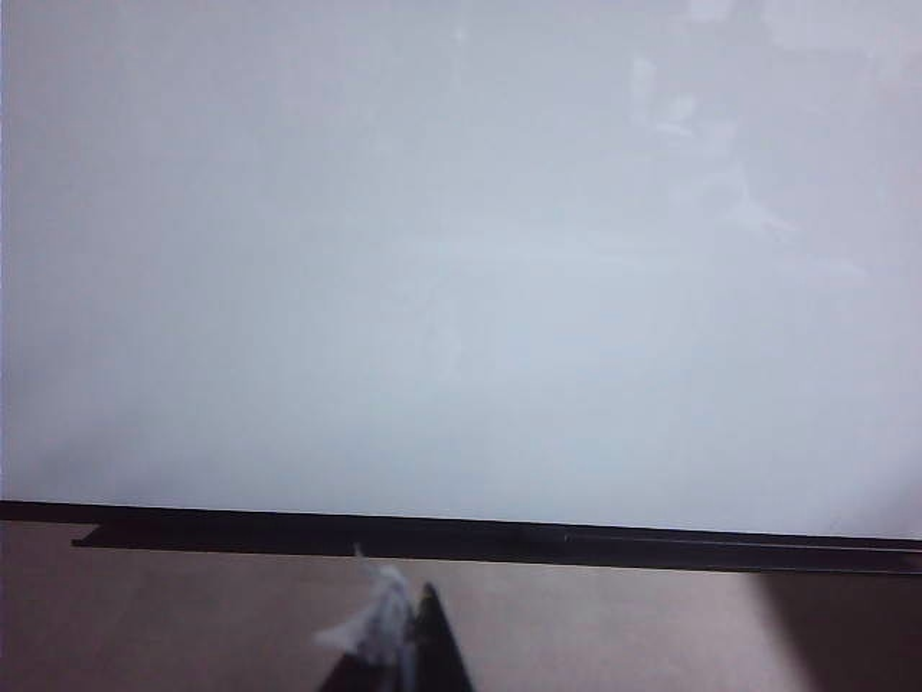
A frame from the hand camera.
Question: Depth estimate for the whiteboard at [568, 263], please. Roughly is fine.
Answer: Its depth is about 16 in.

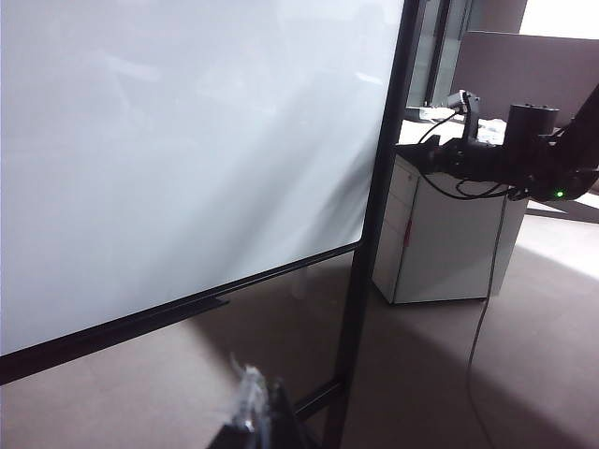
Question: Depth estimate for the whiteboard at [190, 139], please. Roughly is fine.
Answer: Its depth is about 19 in.

